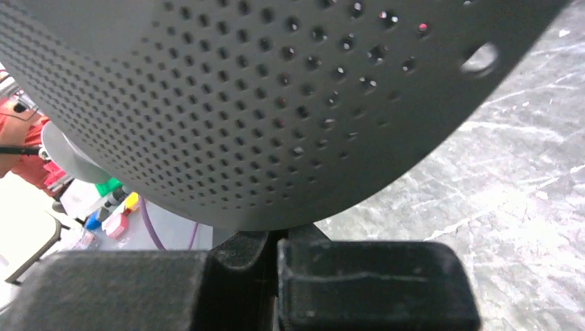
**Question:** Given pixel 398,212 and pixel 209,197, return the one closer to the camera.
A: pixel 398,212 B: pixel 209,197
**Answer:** B

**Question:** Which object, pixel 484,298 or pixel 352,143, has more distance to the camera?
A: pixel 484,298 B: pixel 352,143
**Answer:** A

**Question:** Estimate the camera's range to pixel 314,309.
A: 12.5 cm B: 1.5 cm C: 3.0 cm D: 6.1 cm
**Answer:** C

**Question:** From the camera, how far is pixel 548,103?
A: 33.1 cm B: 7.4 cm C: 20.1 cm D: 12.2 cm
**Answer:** A

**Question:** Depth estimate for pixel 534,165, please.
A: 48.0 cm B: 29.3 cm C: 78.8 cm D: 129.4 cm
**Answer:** B

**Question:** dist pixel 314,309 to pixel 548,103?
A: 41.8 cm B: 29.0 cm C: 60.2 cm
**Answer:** A

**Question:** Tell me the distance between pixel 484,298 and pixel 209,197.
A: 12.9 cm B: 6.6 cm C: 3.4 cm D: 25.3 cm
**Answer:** D

